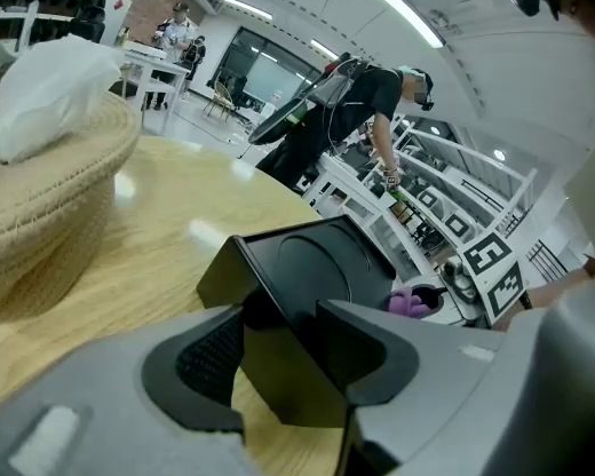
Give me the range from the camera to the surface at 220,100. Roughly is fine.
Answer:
Around 103 in.
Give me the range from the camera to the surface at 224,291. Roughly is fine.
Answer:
Around 5 in.
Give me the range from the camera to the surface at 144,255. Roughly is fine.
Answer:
Around 5 in.
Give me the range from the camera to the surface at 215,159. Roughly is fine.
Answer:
Around 12 in.
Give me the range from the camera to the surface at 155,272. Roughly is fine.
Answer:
Around 5 in.
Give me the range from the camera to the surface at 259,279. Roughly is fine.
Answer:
Around 4 in.
